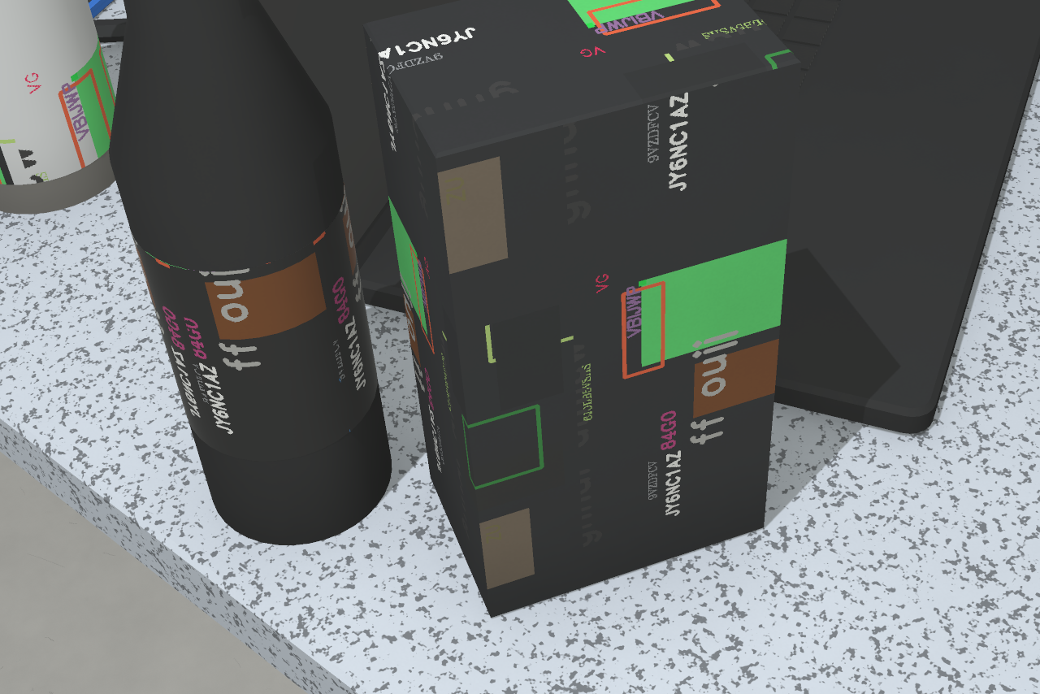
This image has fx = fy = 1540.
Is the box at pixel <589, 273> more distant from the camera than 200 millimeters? yes
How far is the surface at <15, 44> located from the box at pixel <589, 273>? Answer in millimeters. It comes to 290 millimeters.
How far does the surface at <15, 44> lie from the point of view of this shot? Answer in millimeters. Looks like 567 millimeters.
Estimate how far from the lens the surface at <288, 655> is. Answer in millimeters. I'd estimate 472 millimeters.
